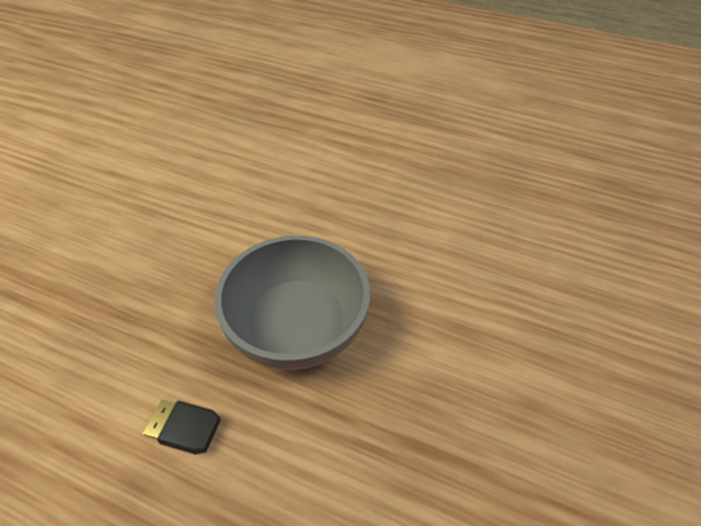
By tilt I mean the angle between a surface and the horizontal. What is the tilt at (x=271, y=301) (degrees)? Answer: about 0°
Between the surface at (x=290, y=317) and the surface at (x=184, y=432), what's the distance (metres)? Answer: about 0.12 m
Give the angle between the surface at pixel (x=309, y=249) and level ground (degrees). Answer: about 82°
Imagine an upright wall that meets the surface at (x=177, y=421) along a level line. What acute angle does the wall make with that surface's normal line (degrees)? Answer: about 0°
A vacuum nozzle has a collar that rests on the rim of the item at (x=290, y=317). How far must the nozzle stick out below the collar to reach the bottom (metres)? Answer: about 0.03 m
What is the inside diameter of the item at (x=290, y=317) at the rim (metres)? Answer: about 0.11 m
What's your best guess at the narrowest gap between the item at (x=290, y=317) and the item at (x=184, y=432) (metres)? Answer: about 0.04 m
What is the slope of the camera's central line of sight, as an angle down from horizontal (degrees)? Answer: about 50°
